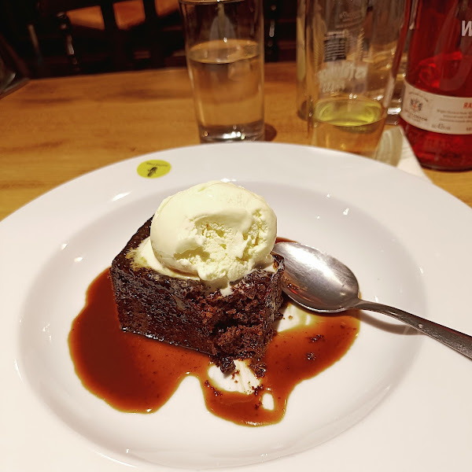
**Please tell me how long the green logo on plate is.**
roughly 1.9 centimeters

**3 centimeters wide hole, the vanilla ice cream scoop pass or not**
no

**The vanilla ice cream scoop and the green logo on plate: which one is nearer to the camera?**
the vanilla ice cream scoop

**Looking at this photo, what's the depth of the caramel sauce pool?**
roughly 30.0 centimeters

